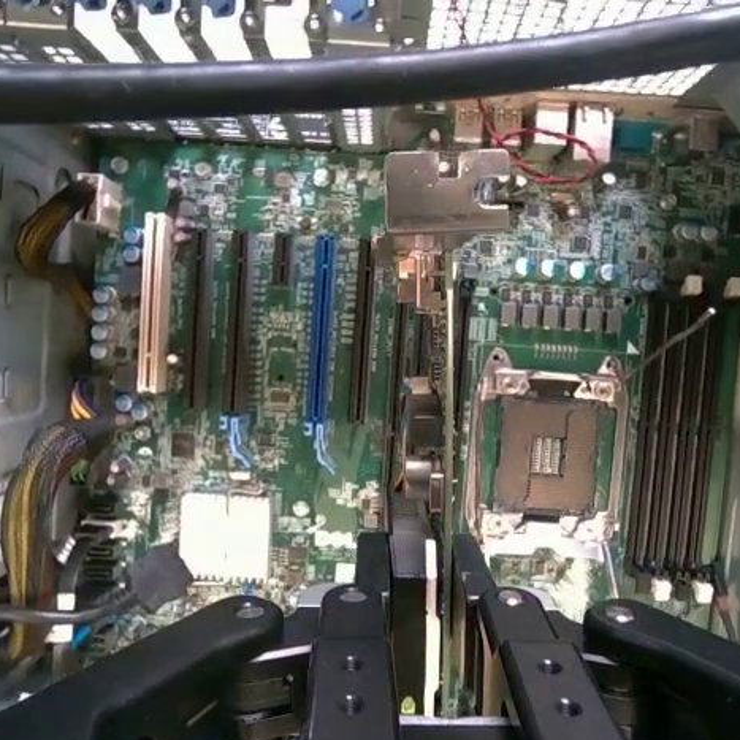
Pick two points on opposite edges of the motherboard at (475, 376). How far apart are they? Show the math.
Actual size ~ 31.3 cm
Edges: (96, 391), (734, 367)
Apparent size = sqrt((734 - 96)**2 + (391 - 367)**2) = 638 px
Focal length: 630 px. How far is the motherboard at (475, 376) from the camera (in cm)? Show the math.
Distance from the camera = focal length * actual size / apparent size = 630 * 31.3 / 638 = 30.9 cm
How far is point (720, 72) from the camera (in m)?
0.24
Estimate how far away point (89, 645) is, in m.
0.31
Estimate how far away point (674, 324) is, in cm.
30.3
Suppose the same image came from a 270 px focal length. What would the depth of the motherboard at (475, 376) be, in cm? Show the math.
Distance from the camera = focal length * actual size / apparent size = 270 * 31.3 / 638 = 13.2 cm
